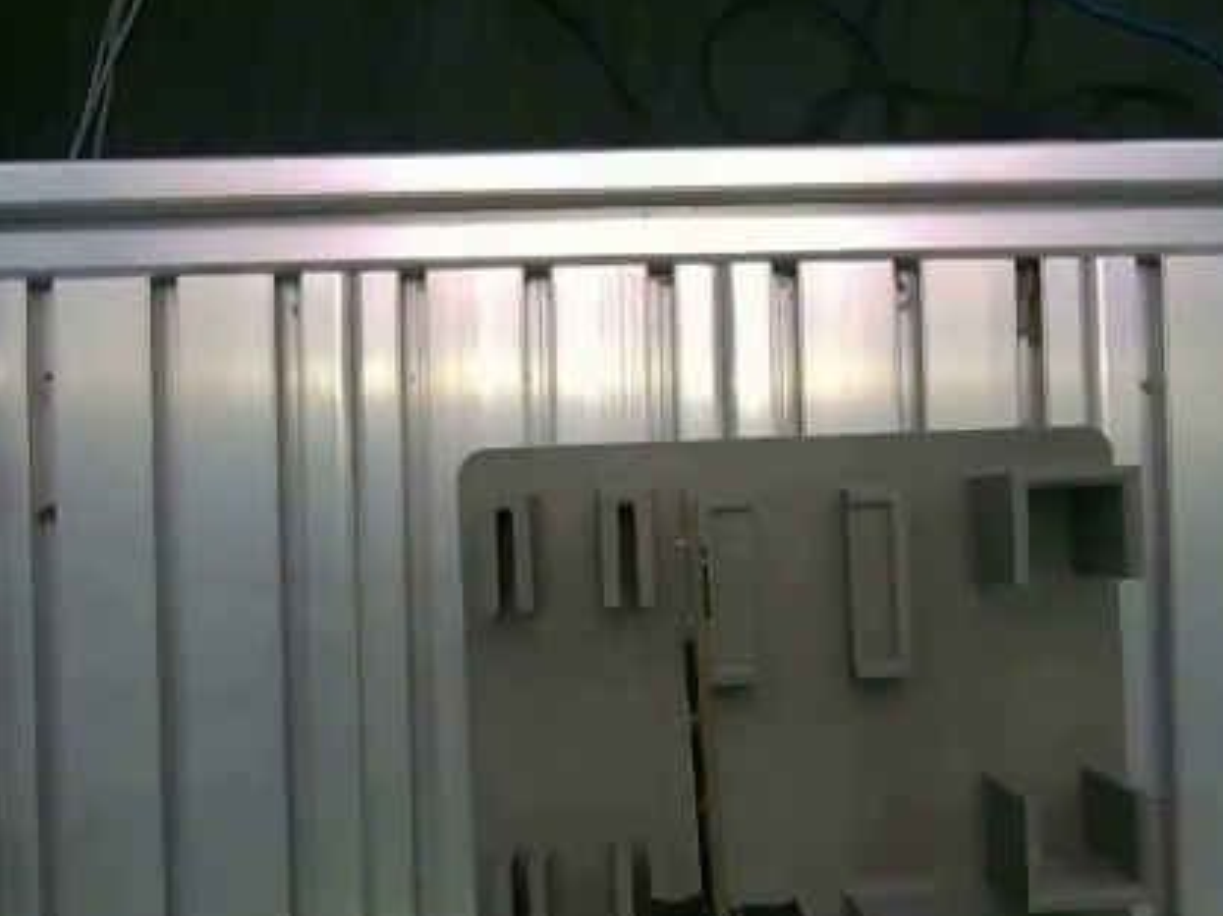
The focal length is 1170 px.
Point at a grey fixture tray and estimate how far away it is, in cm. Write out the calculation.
Location: (917, 673)
Edges: (475, 761), (1120, 736)
Size in the image = √((1120 − 475)² + (761 − 736)²) = 645 px
True size ≈ 20.4 cm
Distance = focal length × true size / size in the image = 1170 × 20.4 / 645 = 37.0 cm
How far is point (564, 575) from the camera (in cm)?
36.4
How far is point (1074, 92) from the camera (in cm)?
121.1
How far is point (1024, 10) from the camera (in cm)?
121.1
